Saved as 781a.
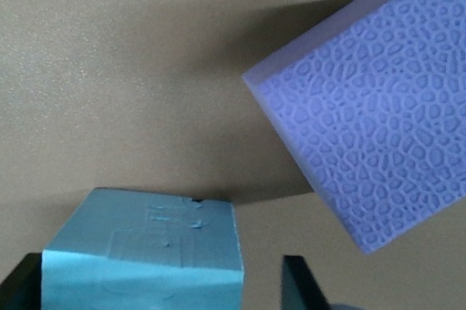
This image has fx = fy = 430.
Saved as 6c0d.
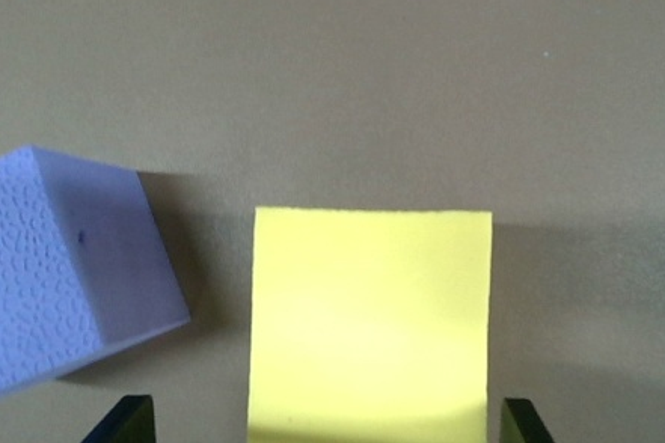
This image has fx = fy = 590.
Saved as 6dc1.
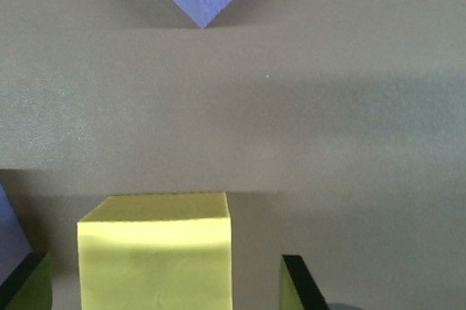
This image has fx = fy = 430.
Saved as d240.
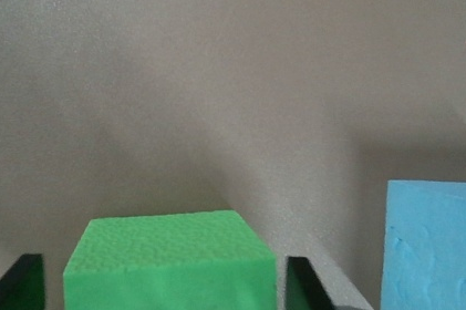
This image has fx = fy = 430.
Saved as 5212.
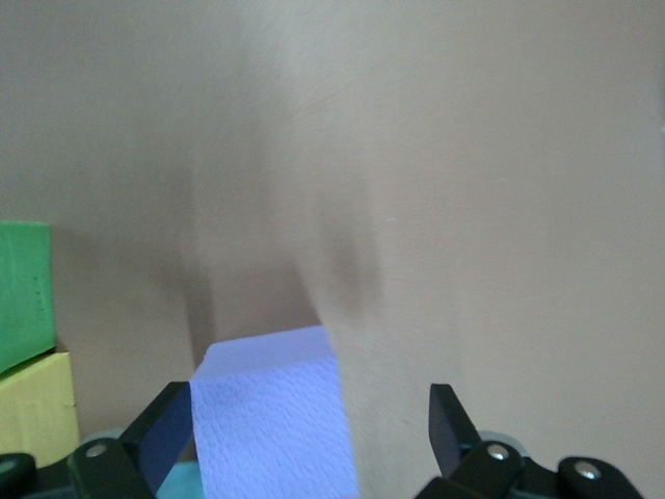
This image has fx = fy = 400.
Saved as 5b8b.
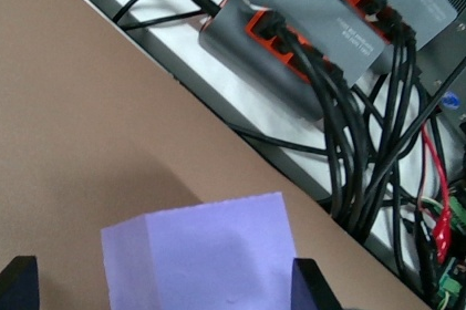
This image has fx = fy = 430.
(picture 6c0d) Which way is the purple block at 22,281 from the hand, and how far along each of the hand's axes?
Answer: The TCP reaches the purple block at 22,281 after a tool-frame translation of 8.2 cm left, 4.3 cm up and 0.4 cm back.
